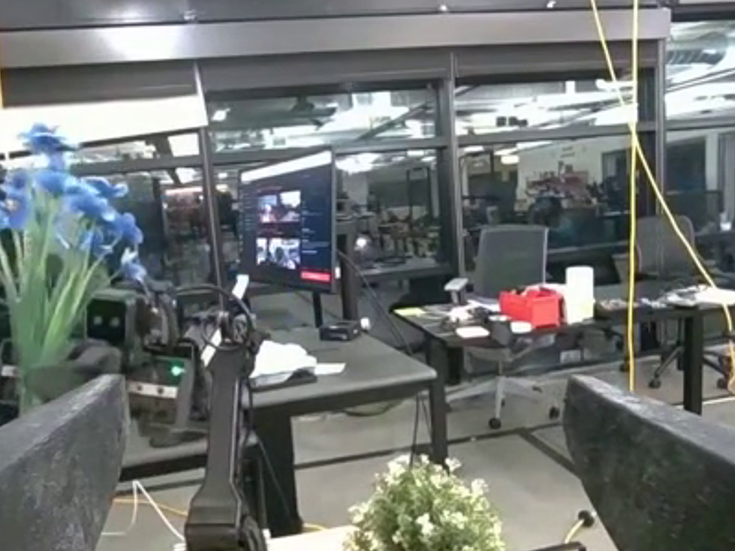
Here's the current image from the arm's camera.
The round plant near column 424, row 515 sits 67cm from the camera.
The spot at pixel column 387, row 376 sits 135cm from the camera.
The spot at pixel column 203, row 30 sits 323cm from the camera.
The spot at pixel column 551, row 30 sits 392cm from the camera.
